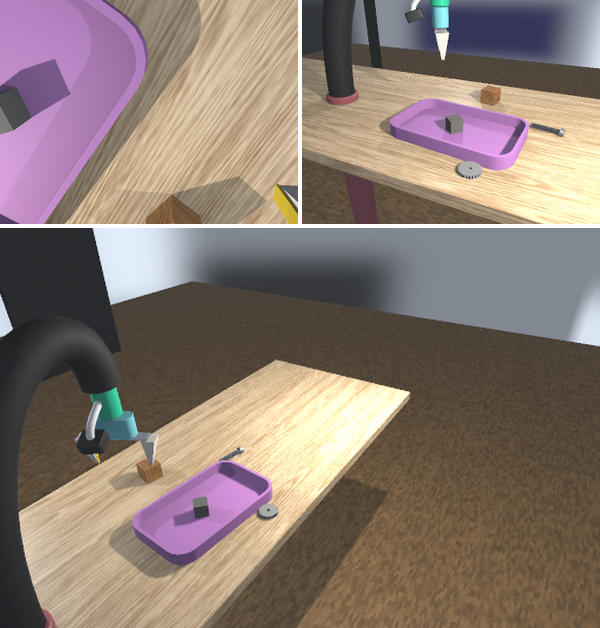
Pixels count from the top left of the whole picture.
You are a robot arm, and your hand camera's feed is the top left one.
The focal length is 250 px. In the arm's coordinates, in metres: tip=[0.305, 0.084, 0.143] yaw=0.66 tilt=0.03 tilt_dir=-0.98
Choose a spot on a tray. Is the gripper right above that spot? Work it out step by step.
Tray: at (58, 94)
Going straight down, the gripper lands at: (153, 89)
Offset right in the image ≈ -0.089 m
Offset up in the image ≈ -0.007 m
Image right, in the arm's axes = (cos(yaw), sin(yaw)) = (cos(0.66), sin(0.66)) = (0.790, 0.613)
Image up, in the arm's axes = (-sin(yaw), cos(yaw)) = (-0.613, 0.790)
Move = offset right · image right + offset up · image up = -0.089 · (0.790, 0.613) + (-0.007) · (-0.613, 0.790) = (-0.066, -0.060) m
Target = tip + move = (0.305, 0.084) + (-0.066, -0.060) = (0.239, 0.024) m
Distance to move = √((-0.066)² + (-0.060)²) = 0.089 m
Lined up (within 0.02 m)? 0.089 ≥ 0.02, so no
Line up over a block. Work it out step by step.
Block: at (3, 112)
Going straight down, the gripper lands at: (153, 89)
Offset right in the image ≈ -0.123 m
Offset up in the image ≈ -0.015 m
Image right, in the arm's axes = (cos(yaw), sin(yaw)) = (cos(0.66), sin(0.66)) = (0.790, 0.613)
Image up, in the arm's axes = (-sin(yaw), cos(yaw)) = (-0.613, 0.790)
Move = offset right · image right + offset up · image up = -0.123 · (0.790, 0.613) + (-0.015) · (-0.613, 0.790) = (-0.088, -0.087) m
Target = tip + move = (0.305, 0.084) + (-0.088, -0.087) = (0.217, -0.003) m
Distance to move = √((-0.088)² + (-0.087)²) = 0.124 m
Lined up to begin with (within 0.02 m)? 0.124 ≥ 0.02, so no
